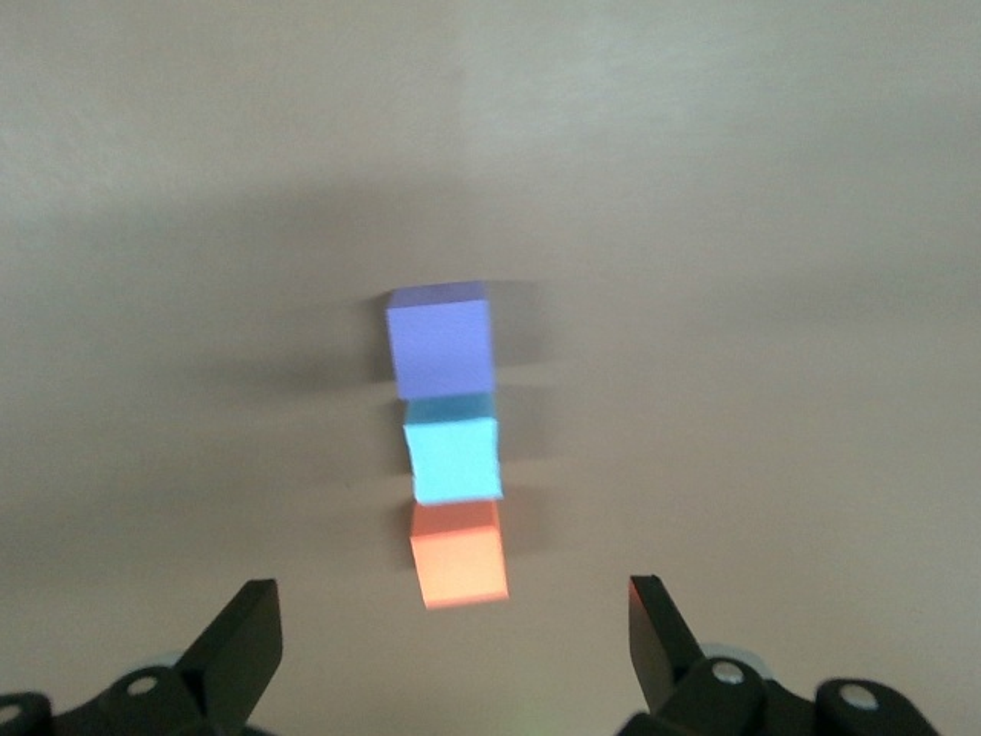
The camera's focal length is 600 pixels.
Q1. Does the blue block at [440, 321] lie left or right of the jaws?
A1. left

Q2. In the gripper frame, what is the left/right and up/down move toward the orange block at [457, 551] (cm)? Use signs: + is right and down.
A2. [-1.3, 10.1]

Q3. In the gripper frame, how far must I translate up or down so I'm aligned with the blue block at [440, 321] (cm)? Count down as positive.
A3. -6.6

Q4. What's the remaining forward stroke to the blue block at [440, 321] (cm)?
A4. 20.6

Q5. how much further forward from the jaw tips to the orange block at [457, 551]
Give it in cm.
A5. 25.5

